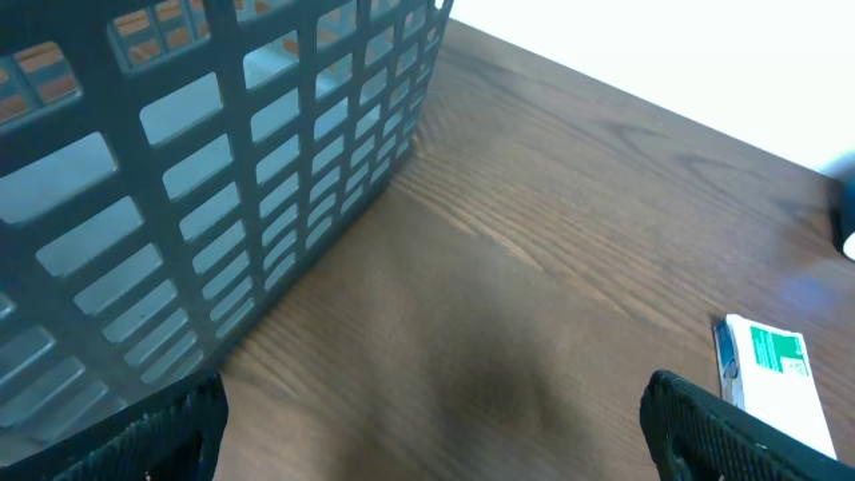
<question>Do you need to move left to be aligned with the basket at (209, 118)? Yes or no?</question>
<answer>Yes</answer>
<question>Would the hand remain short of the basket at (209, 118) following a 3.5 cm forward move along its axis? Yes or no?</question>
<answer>Yes</answer>
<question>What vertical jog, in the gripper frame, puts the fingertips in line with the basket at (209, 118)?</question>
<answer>Up: 4.8 cm</answer>
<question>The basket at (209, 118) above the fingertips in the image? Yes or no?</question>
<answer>Yes</answer>
